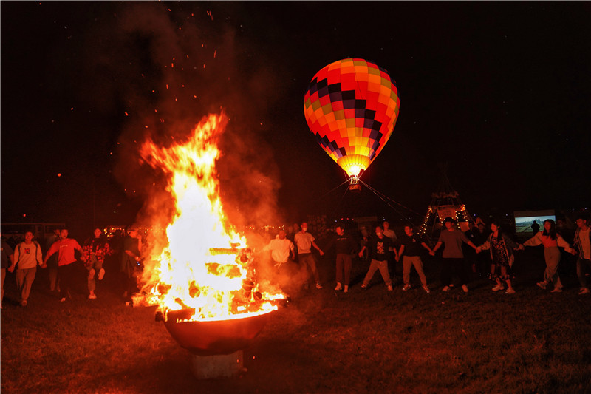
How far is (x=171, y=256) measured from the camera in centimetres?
647

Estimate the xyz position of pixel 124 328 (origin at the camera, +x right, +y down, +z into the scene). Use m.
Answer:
(-3.42, 2.63, 7.74)

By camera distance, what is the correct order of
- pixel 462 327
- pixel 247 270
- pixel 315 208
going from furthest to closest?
pixel 315 208 → pixel 462 327 → pixel 247 270

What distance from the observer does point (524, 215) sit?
1409 inches

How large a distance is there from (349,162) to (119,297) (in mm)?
12125

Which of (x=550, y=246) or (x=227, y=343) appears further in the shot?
(x=550, y=246)

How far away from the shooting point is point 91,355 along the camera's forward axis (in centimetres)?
632

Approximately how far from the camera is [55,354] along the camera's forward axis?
634cm

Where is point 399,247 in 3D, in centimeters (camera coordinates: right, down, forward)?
(318, 154, 1187)

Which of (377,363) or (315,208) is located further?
(315,208)

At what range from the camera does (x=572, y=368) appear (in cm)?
500

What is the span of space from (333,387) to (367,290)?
6141mm

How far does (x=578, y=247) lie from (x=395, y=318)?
510 centimetres

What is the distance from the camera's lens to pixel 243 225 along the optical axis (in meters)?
24.1

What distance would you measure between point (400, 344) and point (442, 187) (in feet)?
91.0

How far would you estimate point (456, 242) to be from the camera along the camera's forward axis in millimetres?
10359

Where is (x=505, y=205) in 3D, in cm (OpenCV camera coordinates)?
(2773, 107, 5106)

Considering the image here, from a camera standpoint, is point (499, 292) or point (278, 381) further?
point (499, 292)

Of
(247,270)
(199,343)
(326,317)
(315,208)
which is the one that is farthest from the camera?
(315,208)

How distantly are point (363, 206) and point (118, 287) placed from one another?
3727 cm

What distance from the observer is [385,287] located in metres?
11.2

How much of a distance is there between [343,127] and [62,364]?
1475cm

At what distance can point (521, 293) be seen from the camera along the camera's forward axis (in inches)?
385
